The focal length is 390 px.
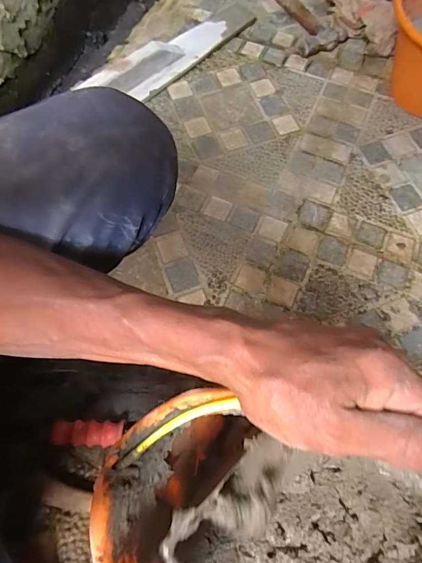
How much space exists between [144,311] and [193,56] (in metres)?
0.75

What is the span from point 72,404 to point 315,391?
0.41 m

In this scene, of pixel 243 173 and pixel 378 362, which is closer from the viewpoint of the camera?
pixel 378 362

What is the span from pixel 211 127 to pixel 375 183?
0.32 m

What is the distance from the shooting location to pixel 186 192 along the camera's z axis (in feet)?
2.26

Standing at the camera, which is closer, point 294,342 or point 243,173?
point 294,342

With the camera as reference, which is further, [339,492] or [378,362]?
[339,492]

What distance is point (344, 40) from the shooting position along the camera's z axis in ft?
2.73

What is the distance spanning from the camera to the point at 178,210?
0.67m

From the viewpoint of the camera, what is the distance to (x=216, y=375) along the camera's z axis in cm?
22.9

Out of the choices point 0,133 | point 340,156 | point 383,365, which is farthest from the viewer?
point 340,156

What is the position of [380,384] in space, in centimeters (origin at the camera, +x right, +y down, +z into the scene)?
(8.9, 5.4, 20.5)

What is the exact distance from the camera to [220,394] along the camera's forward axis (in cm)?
26.4

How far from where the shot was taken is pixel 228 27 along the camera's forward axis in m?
0.84

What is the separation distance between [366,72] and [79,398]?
82.7cm

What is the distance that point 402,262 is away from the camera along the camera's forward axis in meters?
0.62

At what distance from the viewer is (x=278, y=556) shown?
0.40 meters

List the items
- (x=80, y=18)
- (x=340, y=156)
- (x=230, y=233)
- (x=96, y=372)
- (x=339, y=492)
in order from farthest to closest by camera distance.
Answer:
(x=80, y=18)
(x=340, y=156)
(x=230, y=233)
(x=96, y=372)
(x=339, y=492)

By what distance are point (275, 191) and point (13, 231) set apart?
49.0 centimetres

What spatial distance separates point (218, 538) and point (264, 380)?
0.28 meters

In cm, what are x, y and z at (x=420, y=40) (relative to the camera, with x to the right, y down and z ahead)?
(33.2, -38.3, 60.4)

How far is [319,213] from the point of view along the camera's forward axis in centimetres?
66.8

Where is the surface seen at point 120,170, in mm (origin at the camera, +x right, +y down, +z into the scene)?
(-64, -80, 282)
